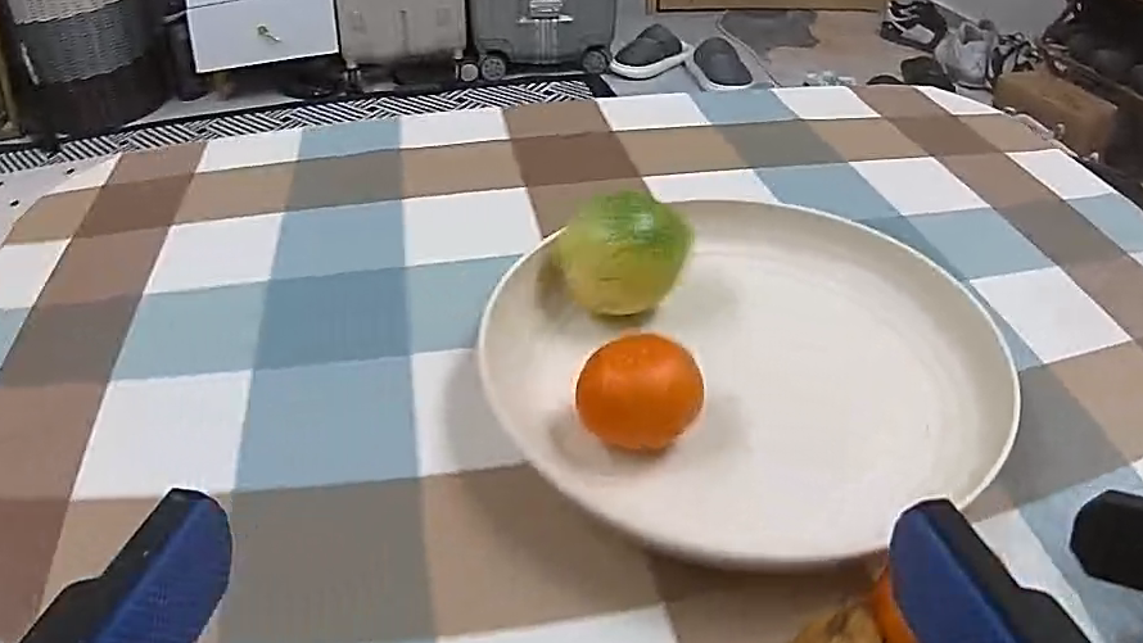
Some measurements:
* **depth reading for the orange near (640, 388):** 24.7 centimetres
* **the orange near (640, 388) width across:** 3.9 centimetres
* **distance camera to the plate:** 28.6 centimetres
